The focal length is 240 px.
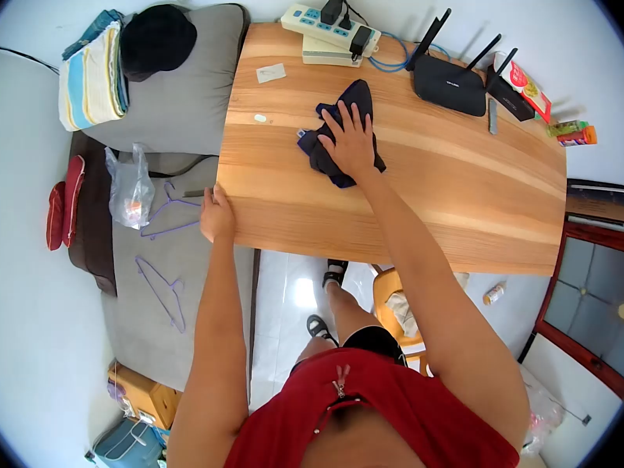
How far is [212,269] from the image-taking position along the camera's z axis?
414 mm

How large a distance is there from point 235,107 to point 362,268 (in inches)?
40.47

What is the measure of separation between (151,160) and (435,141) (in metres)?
1.107

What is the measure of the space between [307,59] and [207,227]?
1.497 feet

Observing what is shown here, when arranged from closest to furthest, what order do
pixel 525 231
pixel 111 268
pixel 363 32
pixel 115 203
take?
pixel 363 32
pixel 525 231
pixel 115 203
pixel 111 268

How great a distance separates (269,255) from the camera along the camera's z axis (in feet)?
4.243

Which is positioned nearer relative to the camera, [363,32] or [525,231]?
[363,32]

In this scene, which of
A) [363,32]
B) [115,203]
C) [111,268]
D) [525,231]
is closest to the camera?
[363,32]

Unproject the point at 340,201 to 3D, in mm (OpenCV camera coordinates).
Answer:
(60, -69, 508)

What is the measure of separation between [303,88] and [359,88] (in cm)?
12.9

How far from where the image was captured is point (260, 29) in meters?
0.447

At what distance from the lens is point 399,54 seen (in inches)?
18.15

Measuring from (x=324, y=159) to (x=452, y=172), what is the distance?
317 millimetres

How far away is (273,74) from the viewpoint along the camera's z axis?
47.2 cm

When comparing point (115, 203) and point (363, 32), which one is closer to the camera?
point (363, 32)

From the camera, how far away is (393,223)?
378 mm

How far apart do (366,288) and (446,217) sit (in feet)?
2.883

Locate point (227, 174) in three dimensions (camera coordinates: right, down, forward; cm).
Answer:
(-19.4, -13.4, 51.2)

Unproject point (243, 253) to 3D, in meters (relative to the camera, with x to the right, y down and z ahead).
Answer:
(-0.251, 0.074, 0.852)

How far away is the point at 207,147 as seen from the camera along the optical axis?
2.270ft

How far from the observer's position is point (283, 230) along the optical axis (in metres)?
0.520

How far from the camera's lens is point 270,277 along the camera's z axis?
1.309 meters
